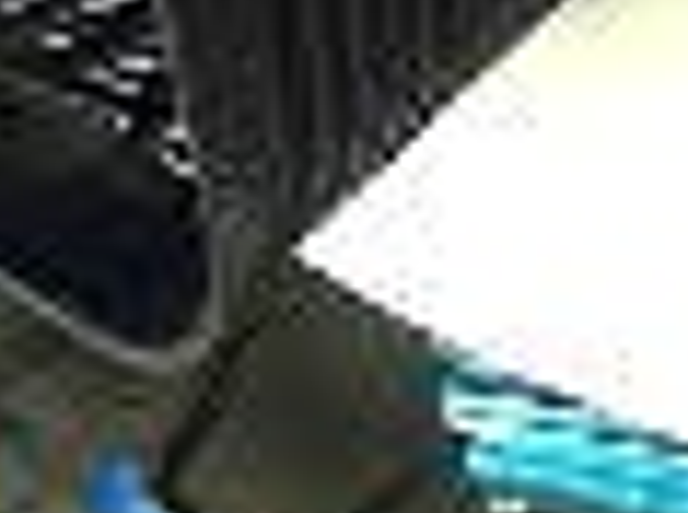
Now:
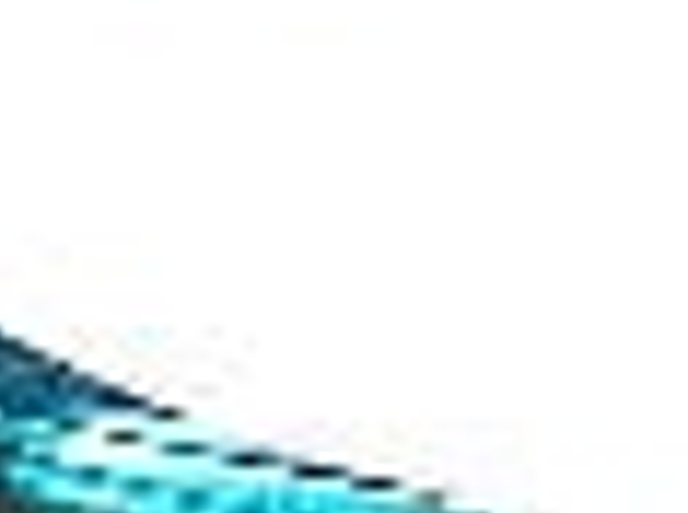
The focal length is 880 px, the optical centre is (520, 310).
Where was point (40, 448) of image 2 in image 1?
[497, 440]
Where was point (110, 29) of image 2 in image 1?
[613, 150]
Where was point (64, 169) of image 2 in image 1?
[570, 250]
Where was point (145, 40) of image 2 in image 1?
[644, 159]
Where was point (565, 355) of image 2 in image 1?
out of view
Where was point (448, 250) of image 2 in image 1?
out of view
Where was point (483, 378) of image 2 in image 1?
out of view
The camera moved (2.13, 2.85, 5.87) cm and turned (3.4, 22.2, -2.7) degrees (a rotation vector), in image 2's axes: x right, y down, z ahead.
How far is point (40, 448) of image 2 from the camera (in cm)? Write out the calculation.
In image 1: (497, 440)
Lens distortion: too large to triangulate
Depth by eye ~ 34.3 cm
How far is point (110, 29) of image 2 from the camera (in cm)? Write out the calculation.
In image 1: (613, 150)
Lens distortion: too large to triangulate
Depth by eye ~ 16.8 cm
